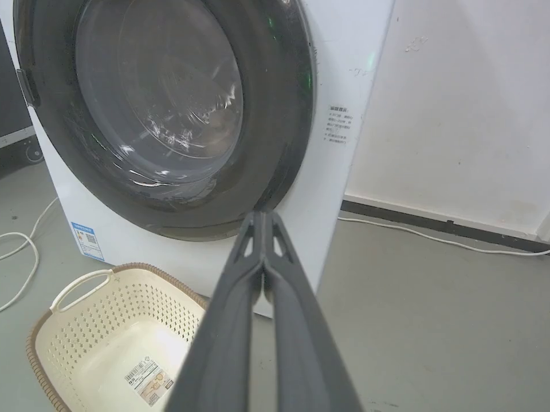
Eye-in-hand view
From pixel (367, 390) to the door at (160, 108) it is 65.7 cm.
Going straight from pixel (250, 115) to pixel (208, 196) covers 14.8 cm.
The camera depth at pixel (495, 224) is 93.4 cm.
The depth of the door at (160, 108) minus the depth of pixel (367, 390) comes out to -7.8 cm.
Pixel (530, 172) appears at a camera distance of 83.1 cm.
